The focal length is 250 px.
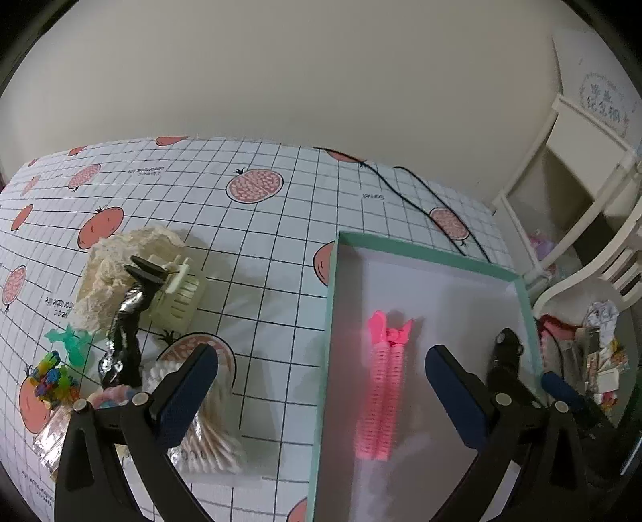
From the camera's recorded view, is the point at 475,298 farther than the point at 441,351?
Yes

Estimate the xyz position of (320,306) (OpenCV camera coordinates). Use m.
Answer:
(0.000, 0.025, 0.203)

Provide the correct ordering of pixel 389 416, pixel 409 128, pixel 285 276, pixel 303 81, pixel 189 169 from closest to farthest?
pixel 389 416
pixel 285 276
pixel 189 169
pixel 303 81
pixel 409 128

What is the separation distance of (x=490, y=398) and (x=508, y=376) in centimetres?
15.2

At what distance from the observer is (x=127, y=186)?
0.784ft

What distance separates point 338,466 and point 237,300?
148 mm

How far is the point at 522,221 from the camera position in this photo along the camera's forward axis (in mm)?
446

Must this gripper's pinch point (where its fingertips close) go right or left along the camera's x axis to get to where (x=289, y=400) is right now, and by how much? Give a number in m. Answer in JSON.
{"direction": "left", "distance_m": 0.022}

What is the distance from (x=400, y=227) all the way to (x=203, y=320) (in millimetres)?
230

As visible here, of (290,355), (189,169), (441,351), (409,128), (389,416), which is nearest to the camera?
(441,351)

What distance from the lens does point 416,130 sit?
35.4 centimetres

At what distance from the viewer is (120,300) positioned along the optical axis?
131mm

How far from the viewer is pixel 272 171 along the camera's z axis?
29.2cm

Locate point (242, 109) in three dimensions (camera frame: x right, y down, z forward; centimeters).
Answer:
(-13.8, -29.0, 34.3)

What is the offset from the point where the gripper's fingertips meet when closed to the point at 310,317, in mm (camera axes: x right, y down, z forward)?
(-8, -2, 66)

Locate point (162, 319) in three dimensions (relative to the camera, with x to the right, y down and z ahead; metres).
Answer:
(-0.111, 0.030, 0.146)

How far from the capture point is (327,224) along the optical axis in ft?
0.84

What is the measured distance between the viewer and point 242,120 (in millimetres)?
360

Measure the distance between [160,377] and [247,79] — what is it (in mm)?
425

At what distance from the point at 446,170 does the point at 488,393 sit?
1.513ft

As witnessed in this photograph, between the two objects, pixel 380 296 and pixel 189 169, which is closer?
pixel 380 296

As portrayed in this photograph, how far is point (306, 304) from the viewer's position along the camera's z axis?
202mm

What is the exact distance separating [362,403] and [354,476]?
57 mm

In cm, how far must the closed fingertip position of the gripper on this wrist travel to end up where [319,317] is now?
6.7

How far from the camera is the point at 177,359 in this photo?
0.509ft

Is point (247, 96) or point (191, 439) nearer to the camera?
point (191, 439)

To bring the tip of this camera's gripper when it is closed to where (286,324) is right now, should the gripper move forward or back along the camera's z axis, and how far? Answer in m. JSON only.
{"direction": "forward", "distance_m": 0.059}
